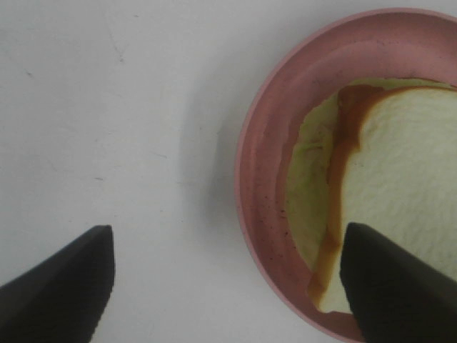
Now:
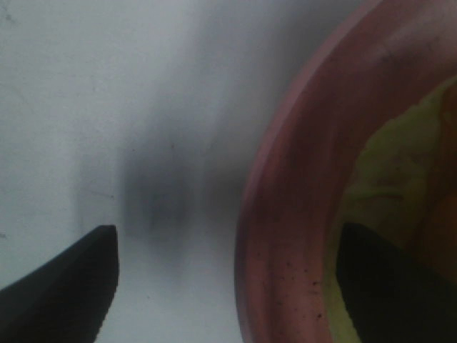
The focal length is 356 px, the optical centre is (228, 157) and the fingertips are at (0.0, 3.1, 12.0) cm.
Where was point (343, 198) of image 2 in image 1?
[293, 151]
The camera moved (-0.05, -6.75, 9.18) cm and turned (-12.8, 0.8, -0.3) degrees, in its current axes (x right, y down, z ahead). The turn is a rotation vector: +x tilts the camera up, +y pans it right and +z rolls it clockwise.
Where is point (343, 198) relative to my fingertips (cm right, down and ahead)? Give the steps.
In image 1: (293, 151)
Lens distortion: small
With the camera's turn undone = (293, 151) rotated by (12.8, -0.8, 0.3) degrees = (290, 70)
Parallax in y = 70 − 198 = -128 px
Pixels from centre = 70 − 157 = -87 px
Depth = (focal length × move down − pixels from centre × move ahead) ÷ parallax = (356 × (-6.75) − (-87) × 9.18) ÷ (-128) = (-2403 − (-798.66)) ÷ (-128) = -1604.34 ÷ (-128) = 12.5 cm
Right of the camera = (x − centre x) × depth ÷ focal length = (343 − 228) × 12.5 ÷ 356 = 4.0 cm
Down from the camera = (y − centre y) × depth ÷ focal length = (198 − 157) × 12.5 ÷ 356 = 1.4 cm
From the fingertips = (right, down, depth) − fingertips = (4.0, 1.4, 12.5) − (0.0, 3.1, 12.0) = (4.0, -1.7, 0.5) cm
Would closing now pinch that exact spot? maybe
